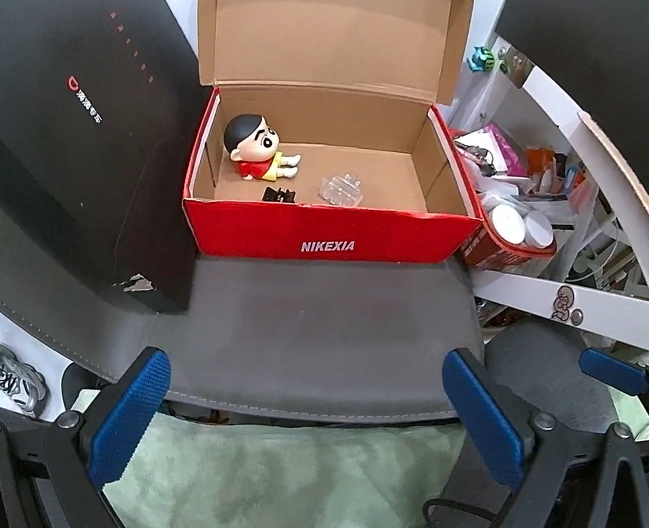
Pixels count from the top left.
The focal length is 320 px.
<question>What's the distance between the green towel located at [285, 483] and the red shoebox located at [331, 234]?</question>
<answer>24.5 centimetres.</answer>
<question>How far does the camera sit from the grey mat located at [306, 327]?</question>
<answer>33.6 centimetres.</answer>
<question>In this picture, how far from the camera is the spot at pixel [129, 507]?</question>
<answer>17.3 centimetres.</answer>
<question>How far is the cartoon boy figurine located at [256, 150] from where the picture was taken?</question>
<answer>38.1 centimetres.</answer>
<question>Looking at this photo, is the red shoebox located at [331, 234] farther from the camera than the green towel located at [285, 483]? Yes or no?</question>
<answer>Yes.</answer>
